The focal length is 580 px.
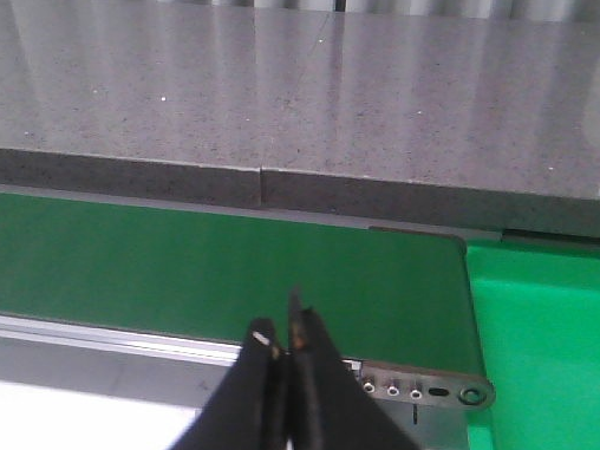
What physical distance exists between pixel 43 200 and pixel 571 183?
0.471 metres

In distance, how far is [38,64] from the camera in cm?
77.0

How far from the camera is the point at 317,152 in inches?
22.26

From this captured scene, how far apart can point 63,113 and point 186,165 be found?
0.630 feet

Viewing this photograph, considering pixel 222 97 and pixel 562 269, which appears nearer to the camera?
pixel 562 269

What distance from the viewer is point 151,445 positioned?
0.401m

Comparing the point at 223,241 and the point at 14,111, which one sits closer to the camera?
the point at 223,241

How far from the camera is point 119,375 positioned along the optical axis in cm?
44.8

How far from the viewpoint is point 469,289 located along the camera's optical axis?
44.1 cm

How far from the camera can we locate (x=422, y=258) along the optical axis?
46.6 cm

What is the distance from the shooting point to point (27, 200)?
51.7 centimetres

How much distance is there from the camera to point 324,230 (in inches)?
19.38

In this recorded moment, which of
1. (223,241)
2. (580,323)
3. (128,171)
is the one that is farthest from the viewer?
(128,171)

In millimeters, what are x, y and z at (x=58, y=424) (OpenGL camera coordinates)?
(-169, -140, -410)

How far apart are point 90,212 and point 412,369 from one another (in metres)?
0.305

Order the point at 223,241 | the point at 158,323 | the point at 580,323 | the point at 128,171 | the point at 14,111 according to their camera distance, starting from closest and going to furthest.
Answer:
the point at 158,323
the point at 223,241
the point at 580,323
the point at 128,171
the point at 14,111

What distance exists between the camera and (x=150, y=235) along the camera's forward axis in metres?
0.479

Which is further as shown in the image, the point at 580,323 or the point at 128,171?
the point at 128,171

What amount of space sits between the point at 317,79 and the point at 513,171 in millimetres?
306

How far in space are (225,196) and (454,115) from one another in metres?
0.283

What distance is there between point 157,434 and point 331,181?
25.6 centimetres

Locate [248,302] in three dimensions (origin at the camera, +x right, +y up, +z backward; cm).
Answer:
(-3.7, -5.5, -41.6)

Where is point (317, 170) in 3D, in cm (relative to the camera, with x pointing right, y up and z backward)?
(1.6, 5.0, -53.4)
